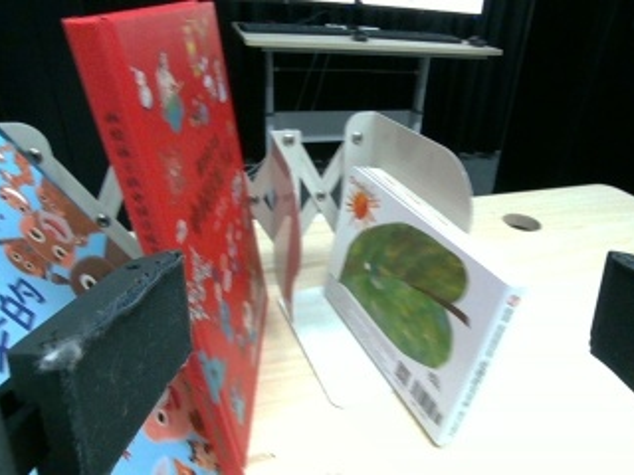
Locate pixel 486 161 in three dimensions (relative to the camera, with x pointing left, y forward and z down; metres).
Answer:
(-1.072, 2.633, -0.482)

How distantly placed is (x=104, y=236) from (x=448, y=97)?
8.158 feet

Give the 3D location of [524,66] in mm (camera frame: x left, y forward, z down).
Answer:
(-727, 1447, -602)

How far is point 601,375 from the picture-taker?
330 mm

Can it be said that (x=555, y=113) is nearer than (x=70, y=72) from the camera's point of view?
No

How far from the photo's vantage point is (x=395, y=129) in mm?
323

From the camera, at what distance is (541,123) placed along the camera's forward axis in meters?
1.557

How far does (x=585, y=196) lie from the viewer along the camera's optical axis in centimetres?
63.6

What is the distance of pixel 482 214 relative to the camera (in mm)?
576

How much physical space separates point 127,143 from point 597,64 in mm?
1736

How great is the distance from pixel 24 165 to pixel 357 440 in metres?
0.261

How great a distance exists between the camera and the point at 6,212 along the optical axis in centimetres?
22.3

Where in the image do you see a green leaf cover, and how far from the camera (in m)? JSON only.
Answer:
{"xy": [417, 297], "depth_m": 0.286}

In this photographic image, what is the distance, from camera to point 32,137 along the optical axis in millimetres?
285

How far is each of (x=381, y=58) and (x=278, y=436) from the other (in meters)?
2.167

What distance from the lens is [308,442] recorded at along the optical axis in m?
0.282

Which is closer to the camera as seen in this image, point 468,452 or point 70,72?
point 468,452

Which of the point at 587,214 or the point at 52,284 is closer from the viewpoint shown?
the point at 52,284
